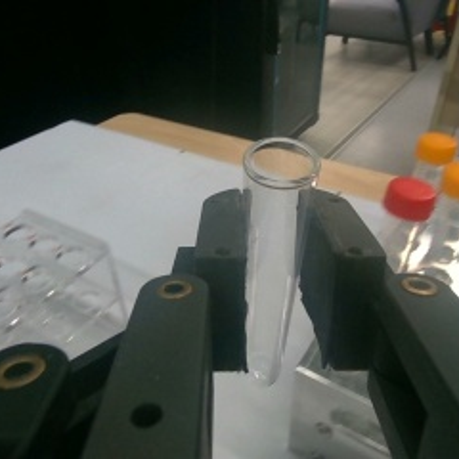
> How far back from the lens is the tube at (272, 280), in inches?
3.7in
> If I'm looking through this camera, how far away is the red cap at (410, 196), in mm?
173mm
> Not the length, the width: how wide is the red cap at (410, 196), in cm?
1.9cm
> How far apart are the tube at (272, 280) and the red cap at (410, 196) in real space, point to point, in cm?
10.6cm
